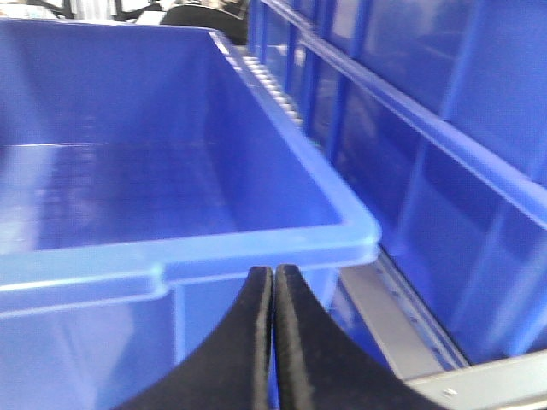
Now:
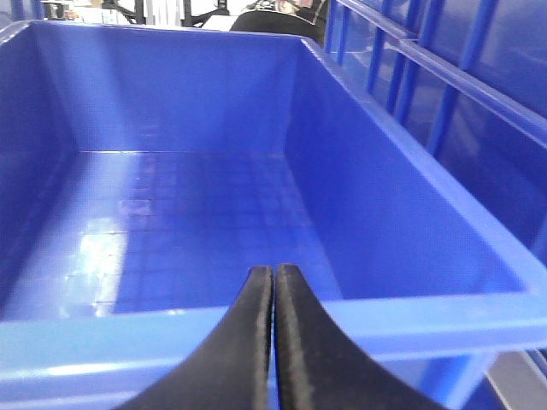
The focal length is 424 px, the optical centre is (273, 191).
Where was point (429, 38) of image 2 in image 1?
[327, 31]
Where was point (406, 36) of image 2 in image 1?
[311, 28]
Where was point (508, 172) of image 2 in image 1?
[387, 145]
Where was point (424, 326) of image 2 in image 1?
[251, 250]
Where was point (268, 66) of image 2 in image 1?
[180, 57]
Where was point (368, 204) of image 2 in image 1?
[259, 176]
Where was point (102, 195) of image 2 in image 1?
[18, 186]
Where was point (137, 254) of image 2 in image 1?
[51, 238]
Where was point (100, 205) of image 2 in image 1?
[15, 196]
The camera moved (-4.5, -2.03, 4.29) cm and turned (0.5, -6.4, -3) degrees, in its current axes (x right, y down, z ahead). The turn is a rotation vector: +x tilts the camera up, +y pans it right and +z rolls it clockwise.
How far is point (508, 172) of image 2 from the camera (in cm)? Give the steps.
Same point in image 1: (387, 145)
Lens distortion: small
Without the rotation = (387, 145) rotated by (-0.5, 6.4, 3) degrees = (442, 155)
Parallax in x = 442 - 508 = -66 px
Pixels from centre = 442 - 273 = 169 px
Depth = (focal length * move right - pixels from centre * move ahead) / parallax = (424 * (-4.5) - 169 * 4.29) / (-66) = (-1908 - 725.01) / (-66) = -2633.01 / (-66) = 39.9 cm
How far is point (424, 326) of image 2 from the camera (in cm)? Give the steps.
Same point in image 1: (251, 250)
Lens distortion: small
Without the rotation = (251, 250) rotated by (-0.5, 6.4, 3) degrees = (295, 254)
Parallax in x = 295 - 424 = -129 px
Pixels from centre = 295 - 273 = 22 px
Depth = (focal length * move right - pixels from centre * move ahead) / parallax = (424 * (-4.5) - 22 * 4.29) / (-129) = (-1908 - 94.38) / (-129) = -2002.38 / (-129) = 15.5 cm
